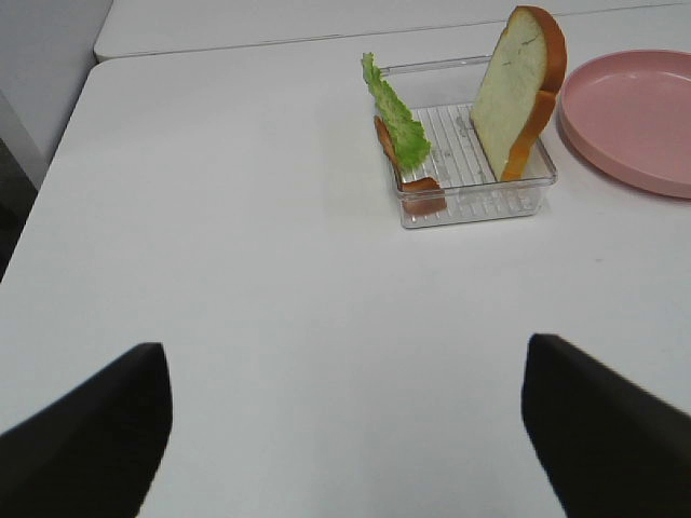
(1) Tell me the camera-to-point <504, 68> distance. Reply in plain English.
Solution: It's roughly 48.3 centimeters from the lens.
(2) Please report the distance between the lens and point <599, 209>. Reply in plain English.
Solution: That's 47.7 centimeters.
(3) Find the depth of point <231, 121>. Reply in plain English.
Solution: I'd estimate 58.9 centimeters.
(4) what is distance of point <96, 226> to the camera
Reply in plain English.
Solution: It's about 49.5 centimeters away.
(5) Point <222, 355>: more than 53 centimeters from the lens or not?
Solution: nope
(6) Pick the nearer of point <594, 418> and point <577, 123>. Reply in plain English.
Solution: Closer: point <594, 418>
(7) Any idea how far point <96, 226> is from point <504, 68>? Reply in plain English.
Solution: It's about 39.9 centimeters.
